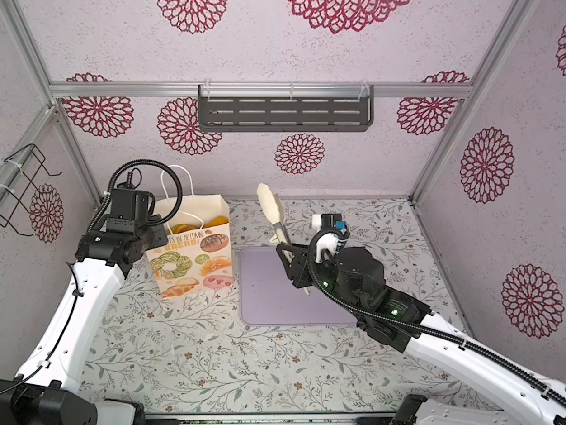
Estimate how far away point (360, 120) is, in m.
0.954
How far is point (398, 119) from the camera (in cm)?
104.9
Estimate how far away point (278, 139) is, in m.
1.101
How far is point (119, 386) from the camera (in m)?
0.830
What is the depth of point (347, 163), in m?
1.174
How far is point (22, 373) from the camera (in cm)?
40.5
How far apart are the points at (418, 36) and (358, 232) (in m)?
0.581
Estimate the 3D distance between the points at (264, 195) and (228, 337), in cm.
41.6
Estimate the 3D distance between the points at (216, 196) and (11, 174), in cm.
47.6
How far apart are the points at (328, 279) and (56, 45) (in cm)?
89.0
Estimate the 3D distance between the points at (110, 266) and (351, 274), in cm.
36.3
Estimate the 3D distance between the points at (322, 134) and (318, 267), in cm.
62.4
